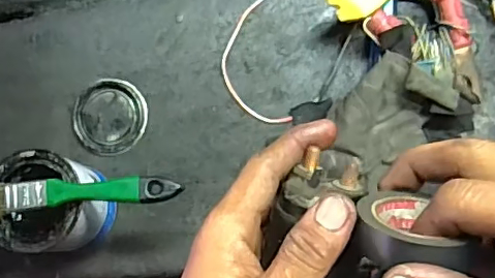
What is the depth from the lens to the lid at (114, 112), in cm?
56.7
